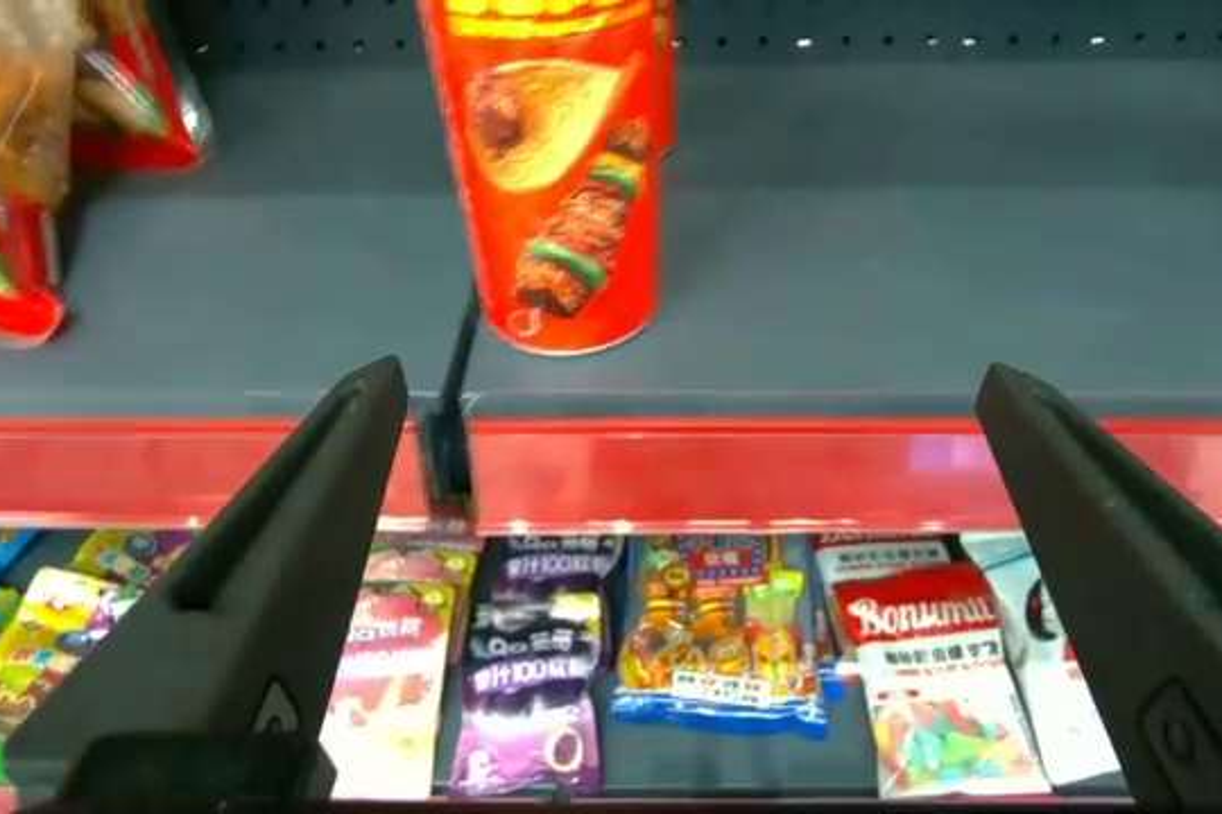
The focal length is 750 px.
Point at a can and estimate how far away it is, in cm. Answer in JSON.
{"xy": [544, 66], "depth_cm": 19.4}
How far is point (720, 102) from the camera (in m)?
0.405
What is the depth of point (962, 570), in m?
0.615
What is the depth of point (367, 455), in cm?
11.2
